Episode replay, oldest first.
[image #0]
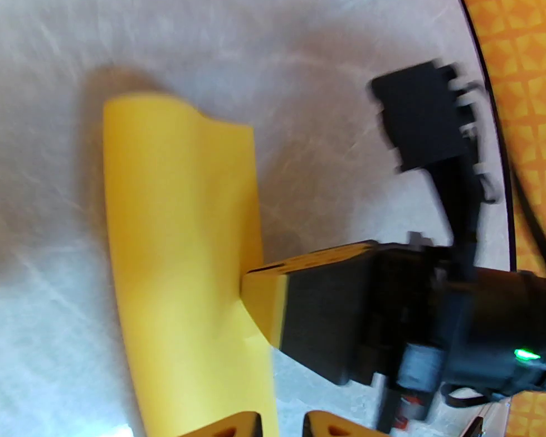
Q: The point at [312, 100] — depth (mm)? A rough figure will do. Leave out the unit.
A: 230
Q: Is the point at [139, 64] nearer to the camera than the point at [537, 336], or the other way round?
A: point at [537, 336]
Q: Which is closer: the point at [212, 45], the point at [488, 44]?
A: point at [212, 45]
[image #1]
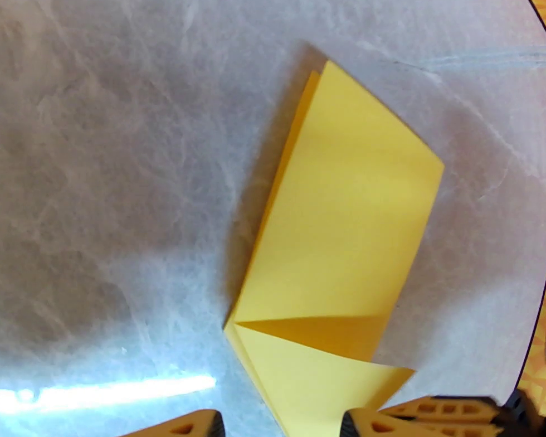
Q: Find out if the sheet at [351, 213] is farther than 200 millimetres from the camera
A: Nope.
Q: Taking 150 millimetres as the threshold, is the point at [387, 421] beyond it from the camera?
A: Nope.
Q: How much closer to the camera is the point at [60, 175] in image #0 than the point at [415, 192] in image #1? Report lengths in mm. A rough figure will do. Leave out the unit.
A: 51
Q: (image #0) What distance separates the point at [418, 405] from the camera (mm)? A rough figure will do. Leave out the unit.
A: 121
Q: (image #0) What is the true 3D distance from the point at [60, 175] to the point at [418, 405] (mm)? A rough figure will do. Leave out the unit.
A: 170
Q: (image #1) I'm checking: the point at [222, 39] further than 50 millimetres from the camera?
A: Yep.
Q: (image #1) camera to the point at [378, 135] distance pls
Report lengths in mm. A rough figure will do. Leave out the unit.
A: 166
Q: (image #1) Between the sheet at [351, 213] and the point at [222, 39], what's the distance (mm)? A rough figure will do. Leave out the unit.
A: 90
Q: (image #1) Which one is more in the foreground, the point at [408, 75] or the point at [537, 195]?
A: point at [408, 75]
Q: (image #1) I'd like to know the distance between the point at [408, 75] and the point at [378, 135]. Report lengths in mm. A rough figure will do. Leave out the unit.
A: 46
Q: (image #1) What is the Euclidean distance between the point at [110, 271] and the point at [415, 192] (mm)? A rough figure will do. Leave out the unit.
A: 152
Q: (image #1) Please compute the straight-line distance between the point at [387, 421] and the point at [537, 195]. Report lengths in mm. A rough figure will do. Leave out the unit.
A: 424
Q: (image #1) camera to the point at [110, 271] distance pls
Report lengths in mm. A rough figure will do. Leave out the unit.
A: 107
